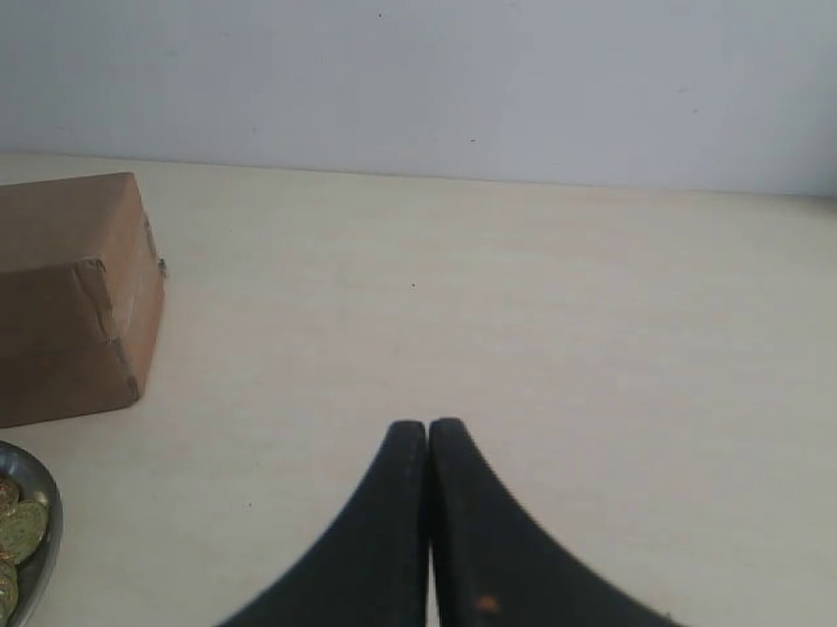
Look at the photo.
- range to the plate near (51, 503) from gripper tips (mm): 285
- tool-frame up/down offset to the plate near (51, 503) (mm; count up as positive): -141
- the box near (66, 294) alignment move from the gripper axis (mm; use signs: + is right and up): [-190, -53]
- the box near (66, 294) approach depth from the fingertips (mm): 232
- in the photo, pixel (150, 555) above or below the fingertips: below
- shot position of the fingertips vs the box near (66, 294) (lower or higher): lower
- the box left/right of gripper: left
